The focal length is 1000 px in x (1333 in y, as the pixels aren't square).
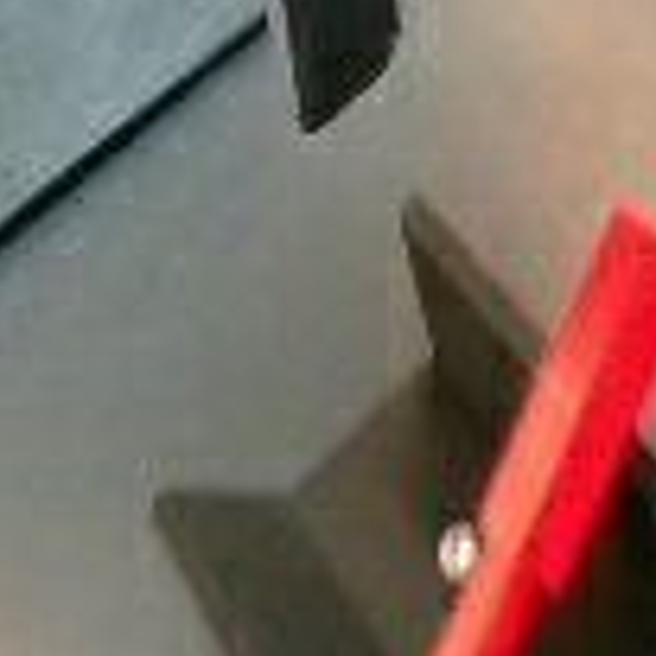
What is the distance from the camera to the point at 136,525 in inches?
11.39

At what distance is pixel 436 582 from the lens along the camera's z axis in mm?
242

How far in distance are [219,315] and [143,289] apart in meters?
0.031

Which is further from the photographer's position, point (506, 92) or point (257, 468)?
point (506, 92)

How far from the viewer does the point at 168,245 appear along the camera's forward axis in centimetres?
34.4

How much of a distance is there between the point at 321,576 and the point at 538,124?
0.138 metres

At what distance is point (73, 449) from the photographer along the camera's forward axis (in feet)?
1.023

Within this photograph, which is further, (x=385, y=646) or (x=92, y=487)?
(x=92, y=487)

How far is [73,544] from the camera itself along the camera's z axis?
0.294 metres

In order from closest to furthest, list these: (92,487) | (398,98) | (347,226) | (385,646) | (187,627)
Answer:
(385,646) < (187,627) < (92,487) < (347,226) < (398,98)

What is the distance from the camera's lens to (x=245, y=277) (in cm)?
32.5

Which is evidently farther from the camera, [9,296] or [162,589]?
[9,296]

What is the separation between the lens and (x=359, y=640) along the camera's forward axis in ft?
0.774

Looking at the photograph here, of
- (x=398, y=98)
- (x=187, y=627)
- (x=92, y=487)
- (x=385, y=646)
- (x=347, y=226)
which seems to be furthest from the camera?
(x=398, y=98)

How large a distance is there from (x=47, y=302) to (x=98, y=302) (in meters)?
0.019

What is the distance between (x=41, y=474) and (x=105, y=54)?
12.2 cm

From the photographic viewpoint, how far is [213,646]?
262 mm

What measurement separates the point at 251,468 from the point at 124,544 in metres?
0.039

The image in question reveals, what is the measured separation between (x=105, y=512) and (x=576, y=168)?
16.1 cm

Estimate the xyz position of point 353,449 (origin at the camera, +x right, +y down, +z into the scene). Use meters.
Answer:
(0.007, 0.025, 0.270)

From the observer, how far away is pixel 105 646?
273 millimetres

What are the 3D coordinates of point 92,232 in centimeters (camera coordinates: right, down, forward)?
(-7.9, -2.4, 35.8)

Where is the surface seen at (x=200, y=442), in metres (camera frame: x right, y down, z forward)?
(-0.036, 0.026, 0.297)
